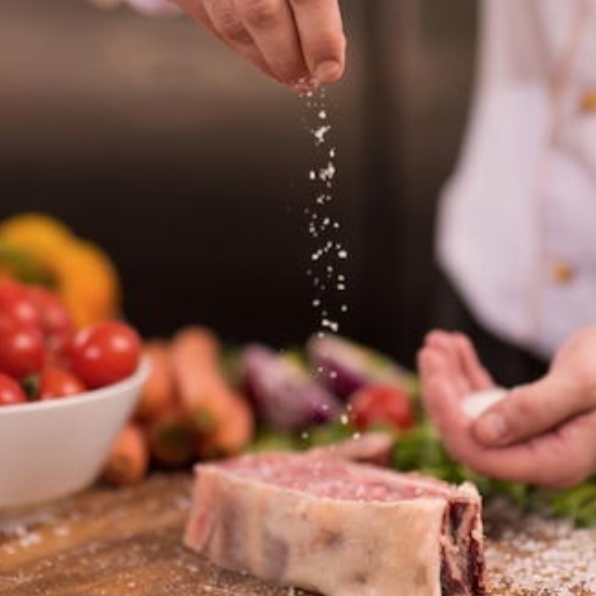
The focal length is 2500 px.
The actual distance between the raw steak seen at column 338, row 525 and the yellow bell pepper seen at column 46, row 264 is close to 44 cm.
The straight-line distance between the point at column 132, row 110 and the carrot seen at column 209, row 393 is 66 cm.
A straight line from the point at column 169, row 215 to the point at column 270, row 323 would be 12 cm long.
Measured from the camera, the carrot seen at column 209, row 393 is 135 cm away.
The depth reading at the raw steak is 109 cm.
